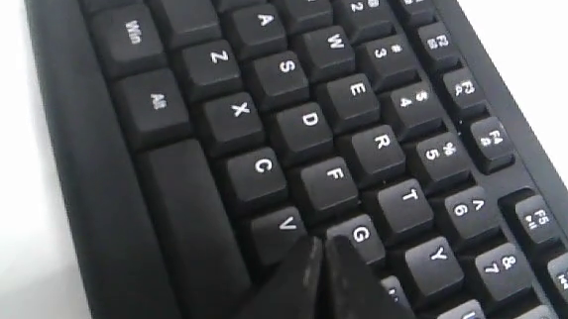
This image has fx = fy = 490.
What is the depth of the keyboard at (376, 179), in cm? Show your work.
True span ≈ 15.2 cm
Opposite edges: (60, 179), (559, 179)
Apparent span = 559 − 60 = 499 px
Depth = focal length × true span / apparent span = 490 × 15.2 / 499 = 14.9 cm
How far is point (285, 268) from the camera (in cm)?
9.7
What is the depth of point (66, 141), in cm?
13.8
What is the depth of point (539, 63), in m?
0.205
